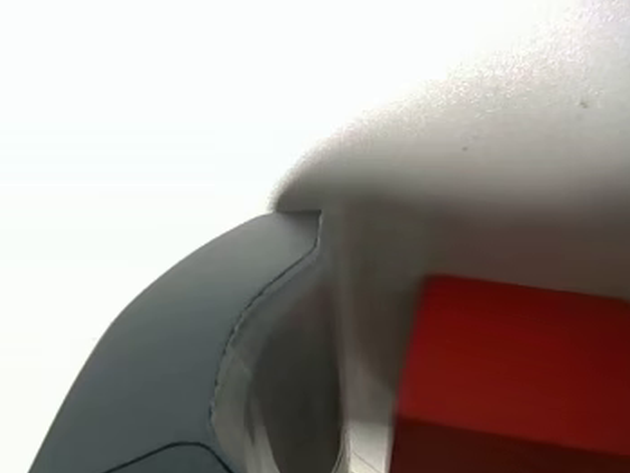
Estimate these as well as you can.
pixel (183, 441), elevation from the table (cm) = 6.9
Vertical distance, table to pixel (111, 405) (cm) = 6.5
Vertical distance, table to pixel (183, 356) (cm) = 5.5
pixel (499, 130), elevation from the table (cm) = 0.0
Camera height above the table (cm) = 11.5
